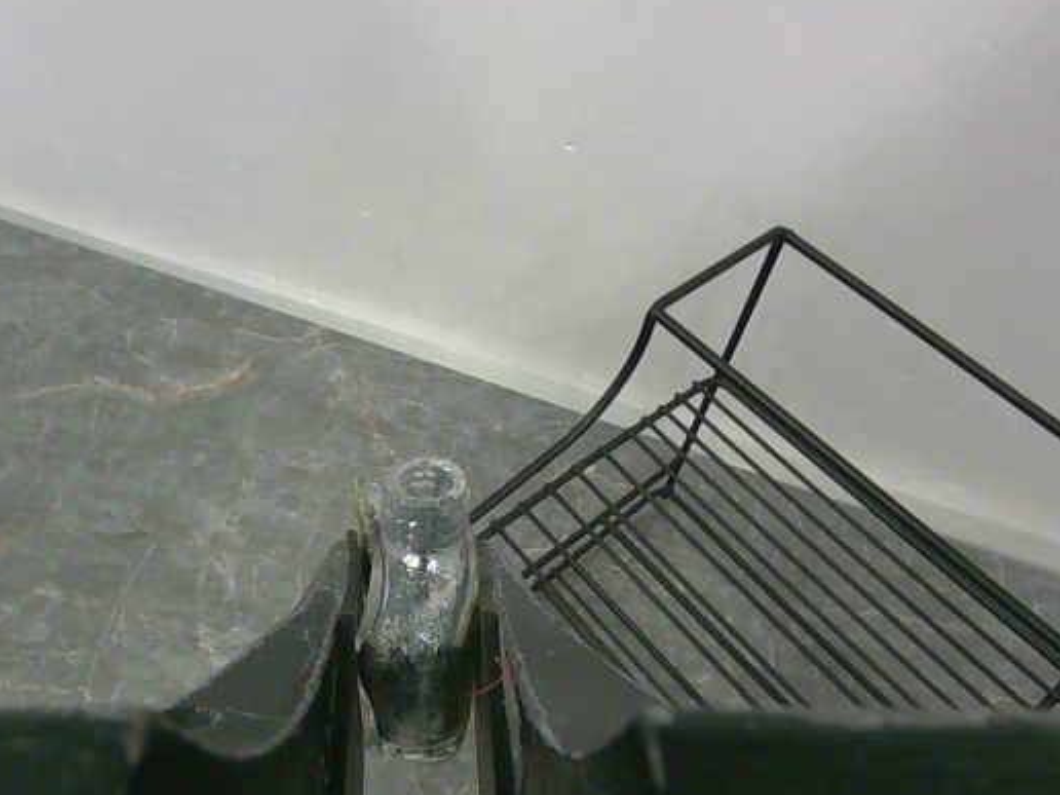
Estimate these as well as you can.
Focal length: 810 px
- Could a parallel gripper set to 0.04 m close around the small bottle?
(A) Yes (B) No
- (A)
